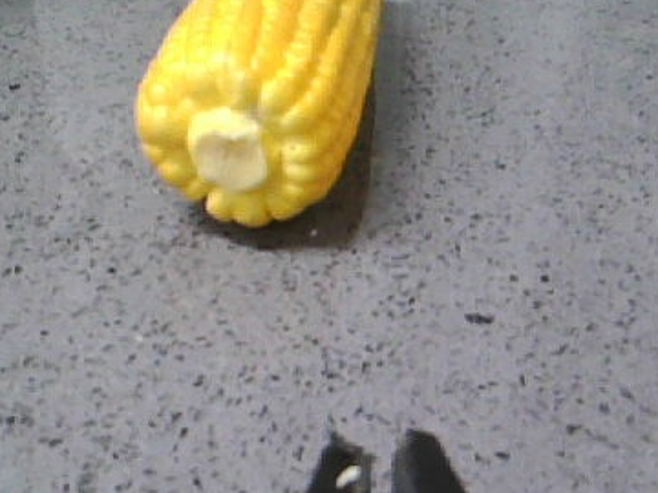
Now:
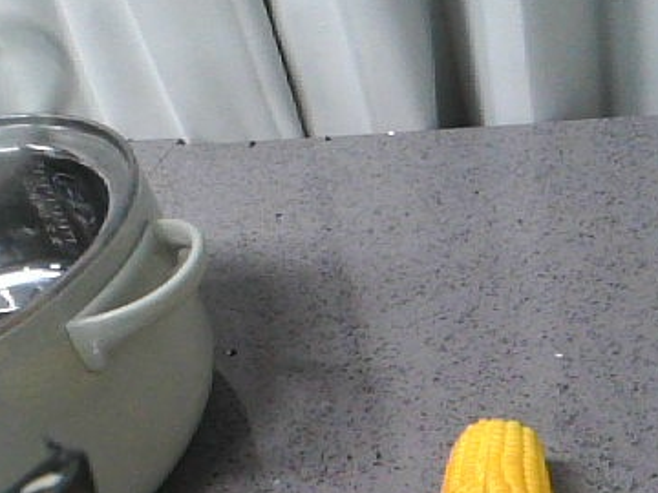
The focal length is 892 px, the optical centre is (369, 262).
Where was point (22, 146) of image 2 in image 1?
out of view
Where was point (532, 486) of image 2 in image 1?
out of view
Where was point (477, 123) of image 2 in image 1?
out of view
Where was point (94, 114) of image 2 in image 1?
out of view
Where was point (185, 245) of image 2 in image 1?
out of view
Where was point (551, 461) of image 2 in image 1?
[382, 1]
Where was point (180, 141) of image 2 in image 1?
out of view
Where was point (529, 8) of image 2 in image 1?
out of view
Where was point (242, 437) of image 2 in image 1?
out of view
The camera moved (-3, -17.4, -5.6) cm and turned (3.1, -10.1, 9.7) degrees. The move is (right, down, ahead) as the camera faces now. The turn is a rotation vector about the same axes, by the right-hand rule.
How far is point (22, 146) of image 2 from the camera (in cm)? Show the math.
In image 1: out of view, so can't triangulate
Depth by eye ≈ 48.1 cm
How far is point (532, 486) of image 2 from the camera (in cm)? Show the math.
In image 1: out of view, so can't triangulate
Depth by eye ≈ 34.0 cm
